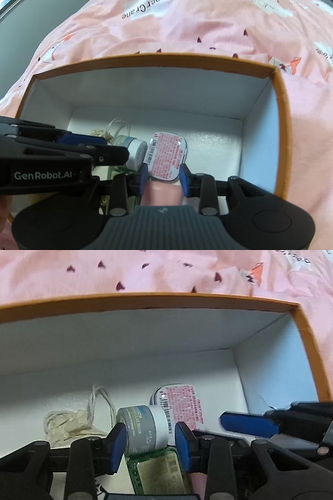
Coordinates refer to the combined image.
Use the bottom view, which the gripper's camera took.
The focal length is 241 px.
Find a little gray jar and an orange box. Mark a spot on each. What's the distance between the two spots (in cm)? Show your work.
Little gray jar: at (143, 428), depth ≈ 18.5 cm
Orange box: at (308, 336), depth ≈ 18.3 cm
Gap across the image ≈ 16.8 cm
Depth gap = 18.5 - 18.3 = 0.2 cm
Total distance = sqrt(gap across the image^2 + depth gap^2) = sqrt(16.8^2 + 0.2^2) = 16.8 cm
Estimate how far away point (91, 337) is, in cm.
16.0
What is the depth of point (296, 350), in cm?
19.9
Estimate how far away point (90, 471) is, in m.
0.08
